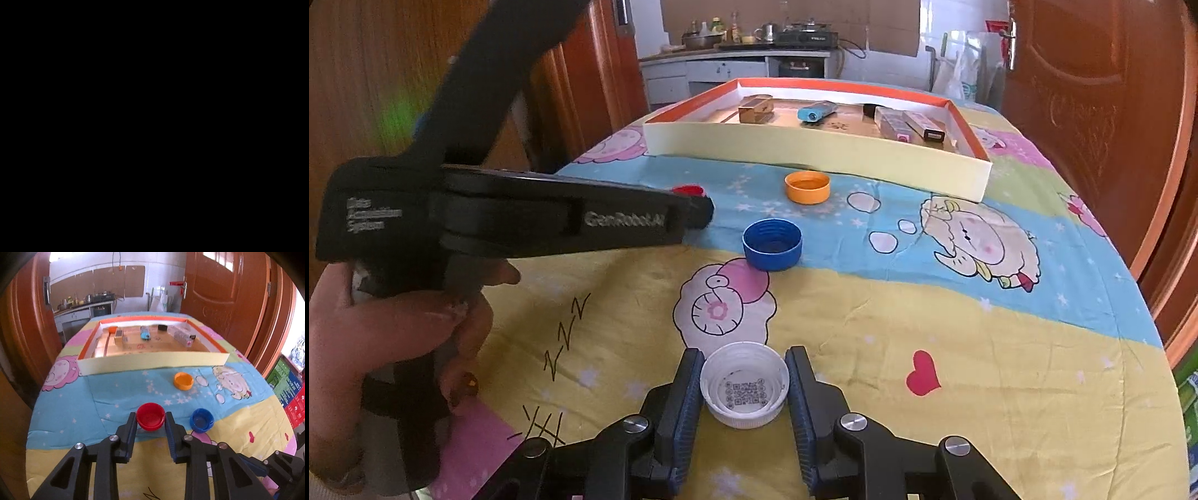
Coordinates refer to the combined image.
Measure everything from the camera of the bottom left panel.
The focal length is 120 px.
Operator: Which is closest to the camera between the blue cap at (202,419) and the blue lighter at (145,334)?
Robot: the blue cap
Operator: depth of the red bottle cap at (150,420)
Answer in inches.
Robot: It's roughly 5 in from the lens.
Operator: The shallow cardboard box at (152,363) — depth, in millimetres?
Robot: Roughly 192 mm.
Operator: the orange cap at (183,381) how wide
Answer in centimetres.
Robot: About 3 cm.
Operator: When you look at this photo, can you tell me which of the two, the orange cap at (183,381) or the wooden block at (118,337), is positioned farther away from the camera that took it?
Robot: The wooden block, by depth.
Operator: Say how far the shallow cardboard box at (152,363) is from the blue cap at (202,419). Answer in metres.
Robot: Estimated: 0.12 m.
